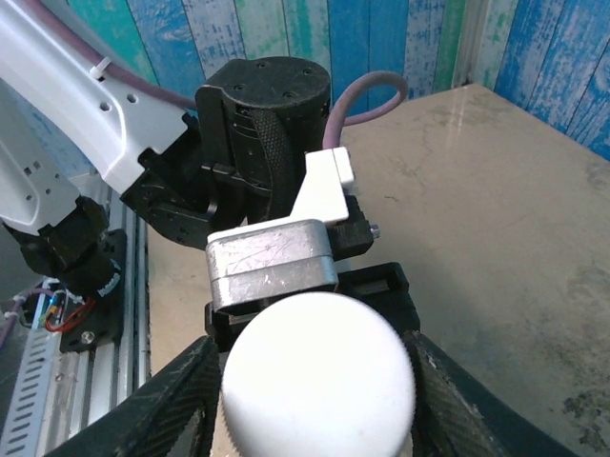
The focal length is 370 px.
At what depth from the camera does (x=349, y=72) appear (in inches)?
29.90

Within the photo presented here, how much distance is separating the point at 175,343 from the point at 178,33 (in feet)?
1.62

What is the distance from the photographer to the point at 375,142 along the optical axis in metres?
0.68

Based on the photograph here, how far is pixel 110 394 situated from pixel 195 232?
10.70 inches

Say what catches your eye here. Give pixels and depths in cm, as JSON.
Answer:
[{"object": "white bottle cap", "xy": [319, 376], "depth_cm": 7.5}]

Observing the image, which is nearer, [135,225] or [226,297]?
[226,297]

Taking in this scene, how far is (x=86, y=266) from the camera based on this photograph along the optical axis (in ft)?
1.50

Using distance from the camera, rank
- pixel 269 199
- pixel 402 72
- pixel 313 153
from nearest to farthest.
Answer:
pixel 313 153 → pixel 269 199 → pixel 402 72

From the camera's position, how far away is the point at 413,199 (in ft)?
1.84

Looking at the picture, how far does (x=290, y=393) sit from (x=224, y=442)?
1.107 feet

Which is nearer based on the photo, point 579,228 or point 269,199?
point 269,199

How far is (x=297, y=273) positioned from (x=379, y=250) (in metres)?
0.39

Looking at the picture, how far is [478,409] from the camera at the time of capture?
0.191ft

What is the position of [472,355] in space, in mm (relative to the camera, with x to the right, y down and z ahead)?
(173, 134, 385)

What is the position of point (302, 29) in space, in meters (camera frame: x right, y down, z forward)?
(-0.005, -0.358, 0.673)

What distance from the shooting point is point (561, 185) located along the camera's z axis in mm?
545

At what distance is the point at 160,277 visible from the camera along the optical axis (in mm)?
511

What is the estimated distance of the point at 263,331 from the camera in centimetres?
8.0
